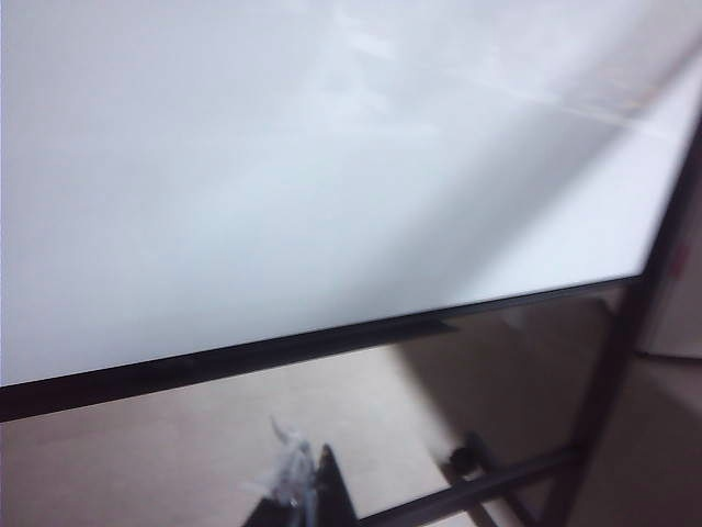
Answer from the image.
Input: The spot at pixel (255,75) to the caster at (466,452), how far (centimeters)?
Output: Just about 105.9 centimeters.
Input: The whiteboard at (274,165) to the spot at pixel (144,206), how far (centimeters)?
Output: Just about 10.5 centimeters.
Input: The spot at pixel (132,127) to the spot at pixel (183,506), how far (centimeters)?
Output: Just about 98.6 centimeters.
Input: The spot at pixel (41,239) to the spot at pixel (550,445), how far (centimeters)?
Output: Just about 127.7 centimeters.
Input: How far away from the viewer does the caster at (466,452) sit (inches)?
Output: Looks like 46.6 inches.
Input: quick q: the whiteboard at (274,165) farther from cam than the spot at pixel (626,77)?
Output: nope
